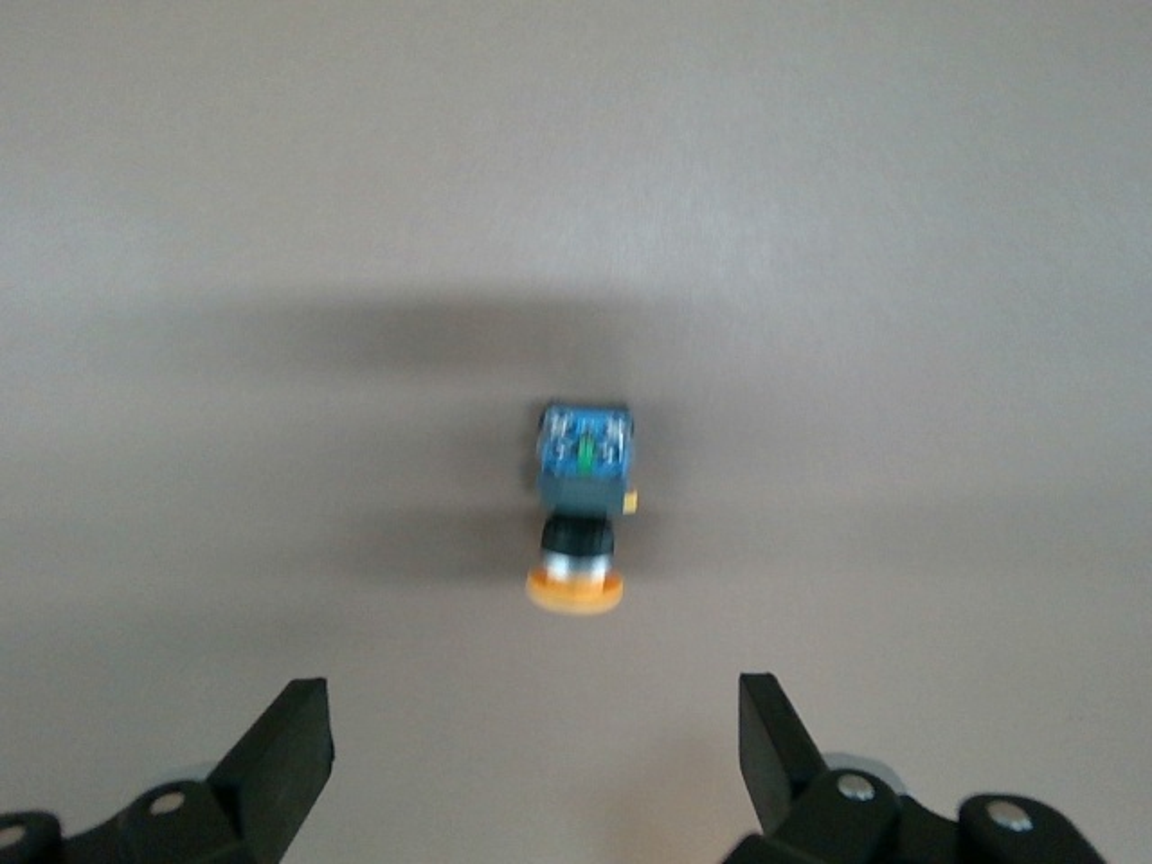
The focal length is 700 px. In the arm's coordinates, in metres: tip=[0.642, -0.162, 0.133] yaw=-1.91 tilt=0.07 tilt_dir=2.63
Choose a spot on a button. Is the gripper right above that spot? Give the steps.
Button: at (580, 504)
Spot straight below the gripper: (553, 535)
Error right in the image ≈ 0.011 m
Error up in the image ≈ 0.012 m
Image right, in the arm's axes = (cos(yaw), sin(yaw)) = (cos(-1.91), sin(-1.91)) = (-0.333, -0.943)
Image up, in the arm's axes = (-sin(yaw), cos(yaw)) = (0.943, -0.333)
Move = error right × image right + error up × image up = 0.011 × (-0.333, -0.943) + 0.012 × (0.943, -0.333) = (0.008, -0.014) m
New position = tip + move = (0.642, -0.162) + (0.008, -0.014) = (0.650, -0.176) m
Distance to move = √(0.008² + (-0.014)²) = 0.016 m
Lined up (within 0.02 m)? 0.016 < 0.02, so yes
